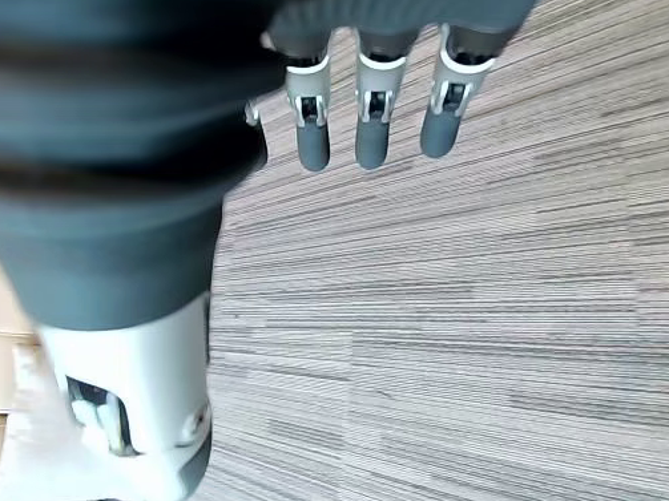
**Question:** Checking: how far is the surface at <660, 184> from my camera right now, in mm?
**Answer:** 587 millimetres

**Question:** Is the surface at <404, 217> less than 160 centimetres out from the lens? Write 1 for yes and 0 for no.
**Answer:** 1

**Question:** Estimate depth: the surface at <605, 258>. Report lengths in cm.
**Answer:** 60.4 centimetres

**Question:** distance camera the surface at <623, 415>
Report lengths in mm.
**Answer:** 552 millimetres

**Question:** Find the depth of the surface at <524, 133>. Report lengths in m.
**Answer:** 0.710 metres

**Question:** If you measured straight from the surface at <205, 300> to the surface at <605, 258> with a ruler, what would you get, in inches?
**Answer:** 25.9 inches

